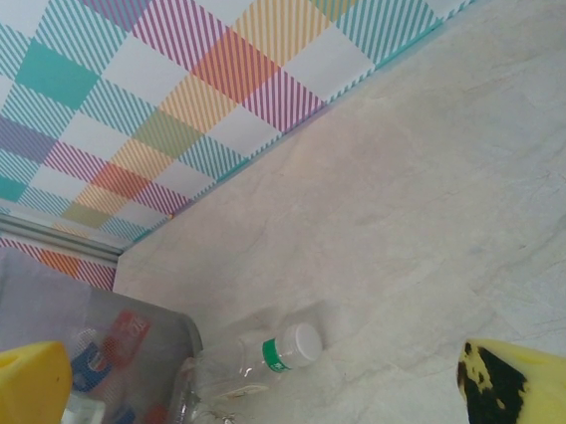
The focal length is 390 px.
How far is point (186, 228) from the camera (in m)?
0.74
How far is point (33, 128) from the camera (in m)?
0.62
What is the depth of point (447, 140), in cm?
38.1
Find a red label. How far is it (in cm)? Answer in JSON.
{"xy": [129, 328], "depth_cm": 51.0}
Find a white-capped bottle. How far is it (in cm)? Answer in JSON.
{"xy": [242, 366], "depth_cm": 45.8}
